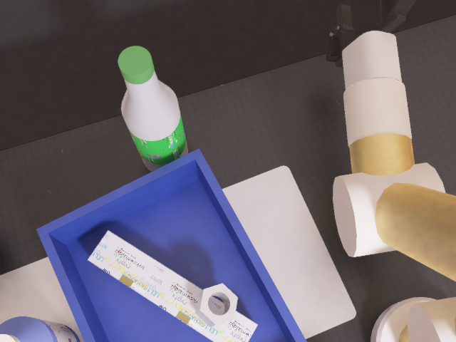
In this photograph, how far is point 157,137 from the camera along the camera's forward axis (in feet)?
1.92

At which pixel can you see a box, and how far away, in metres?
(166,288), 0.610 metres

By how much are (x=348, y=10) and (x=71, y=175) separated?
0.40 m

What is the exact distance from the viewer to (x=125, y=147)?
2.337 feet

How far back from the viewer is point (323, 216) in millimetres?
680

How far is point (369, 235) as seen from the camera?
0.52 meters

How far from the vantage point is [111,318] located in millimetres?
639

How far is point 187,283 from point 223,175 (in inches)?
6.00

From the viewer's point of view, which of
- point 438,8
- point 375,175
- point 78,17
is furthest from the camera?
point 438,8

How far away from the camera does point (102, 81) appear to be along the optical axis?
123.2 centimetres

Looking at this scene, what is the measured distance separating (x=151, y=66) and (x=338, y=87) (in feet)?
1.07

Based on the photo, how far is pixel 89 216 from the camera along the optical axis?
2.030ft

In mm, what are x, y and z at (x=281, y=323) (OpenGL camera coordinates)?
(59, -167, -600)

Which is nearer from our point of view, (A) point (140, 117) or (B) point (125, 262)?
(A) point (140, 117)

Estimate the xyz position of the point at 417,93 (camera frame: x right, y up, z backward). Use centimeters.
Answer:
(25.2, 10.3, -73.4)

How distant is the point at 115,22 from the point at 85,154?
435mm

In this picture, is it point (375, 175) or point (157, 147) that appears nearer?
point (375, 175)

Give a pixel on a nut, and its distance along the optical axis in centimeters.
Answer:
(205, 310), 57.5 centimeters

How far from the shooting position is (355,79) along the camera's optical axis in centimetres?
59.0
